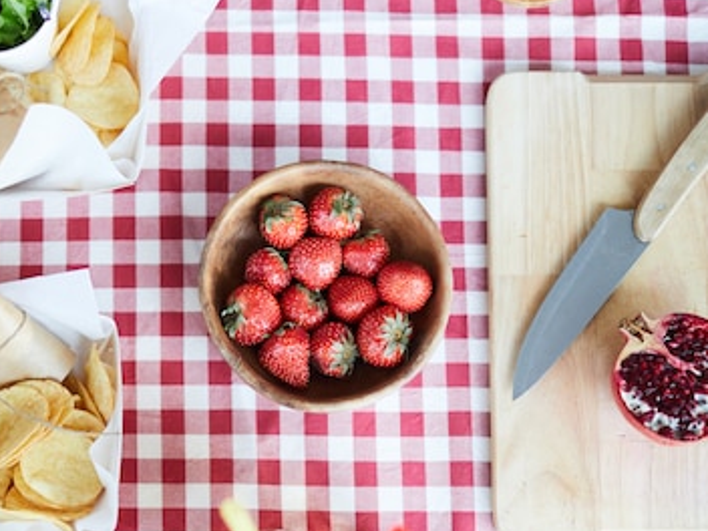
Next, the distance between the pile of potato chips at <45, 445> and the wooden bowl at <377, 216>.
26 cm.
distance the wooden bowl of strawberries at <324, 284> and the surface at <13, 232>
22 cm.
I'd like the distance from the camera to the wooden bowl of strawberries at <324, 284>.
117 cm.
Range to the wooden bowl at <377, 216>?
118 cm.
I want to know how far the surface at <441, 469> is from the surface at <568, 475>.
8 cm.
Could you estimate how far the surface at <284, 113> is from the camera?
124 cm.
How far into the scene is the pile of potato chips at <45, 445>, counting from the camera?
115 cm.
